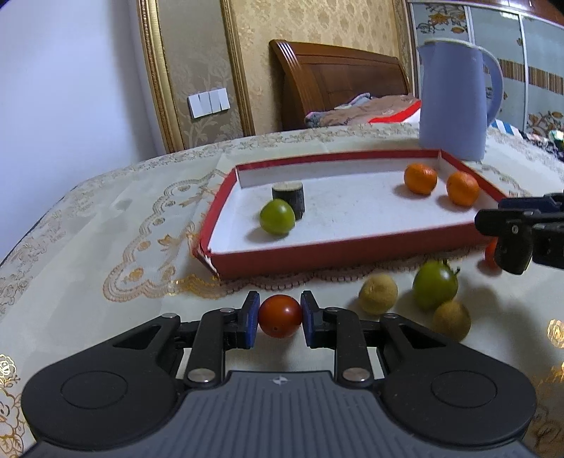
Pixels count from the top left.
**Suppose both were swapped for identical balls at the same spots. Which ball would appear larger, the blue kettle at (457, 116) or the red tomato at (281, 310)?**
the red tomato

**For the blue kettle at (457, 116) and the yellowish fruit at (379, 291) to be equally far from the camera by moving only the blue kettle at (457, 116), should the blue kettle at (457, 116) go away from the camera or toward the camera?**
toward the camera

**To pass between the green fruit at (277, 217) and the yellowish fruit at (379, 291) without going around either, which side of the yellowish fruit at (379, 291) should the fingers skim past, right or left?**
left

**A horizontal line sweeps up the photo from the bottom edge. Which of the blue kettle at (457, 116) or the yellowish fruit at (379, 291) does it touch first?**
the yellowish fruit

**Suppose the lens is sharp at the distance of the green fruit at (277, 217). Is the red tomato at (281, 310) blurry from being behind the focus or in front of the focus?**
in front of the focus

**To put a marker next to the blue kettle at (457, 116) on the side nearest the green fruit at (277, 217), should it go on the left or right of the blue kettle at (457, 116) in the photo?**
left

